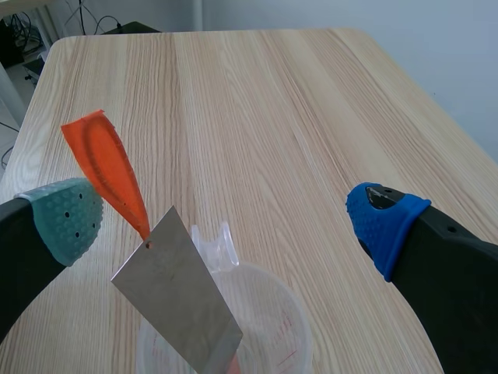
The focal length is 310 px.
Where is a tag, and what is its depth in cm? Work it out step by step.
Pixel: (106, 167)
Endpoints: (94, 187), (132, 167)
Size in the image = sqrt((132 - 94)^2 + (187 - 167)^2) = 43 px
Real size ≈ 1.3 cm
Distance = focal length * real size / size in the image = 310 * 1.3 / 43 = 9.4 cm
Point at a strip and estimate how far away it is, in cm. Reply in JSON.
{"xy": [179, 303], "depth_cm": 16.5}
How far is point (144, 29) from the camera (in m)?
1.026
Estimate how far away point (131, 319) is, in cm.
24.7
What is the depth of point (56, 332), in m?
0.237
